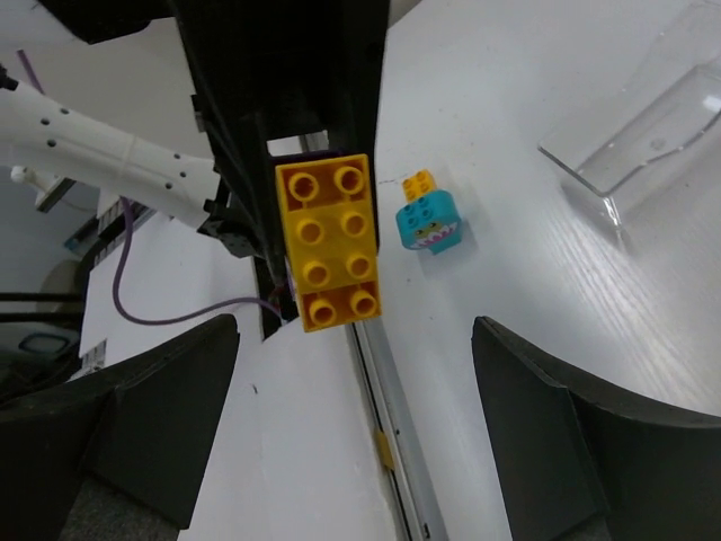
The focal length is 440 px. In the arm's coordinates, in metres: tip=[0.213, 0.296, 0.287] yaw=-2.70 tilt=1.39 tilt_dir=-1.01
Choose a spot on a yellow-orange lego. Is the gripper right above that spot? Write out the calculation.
Yellow-orange lego: pixel (329, 239)
Going straight down, the gripper lands at: (551, 422)
Error right in the picture ≈ -0.004 m
Error up in the picture ≈ 0.029 m
Picture right, in the arm's axes = (cos(yaw), sin(yaw)) = (cos(-2.70), sin(-2.70)) = (-0.904, -0.427)
Picture up, in the arm's axes = (-sin(yaw), cos(yaw)) = (0.427, -0.904)
Move = error right × picture right + error up × picture up = -0.004 × (-0.904, -0.427) + 0.029 × (0.427, -0.904) = (0.016, -0.025) m
Target = tip + move = (0.213, 0.296) + (0.016, -0.025) = (0.229, 0.271) m
Distance to move = √(0.016² + (-0.025)²) = 0.030 m
Lined up (within 0.02 m)? 0.030 ≥ 0.02, so no
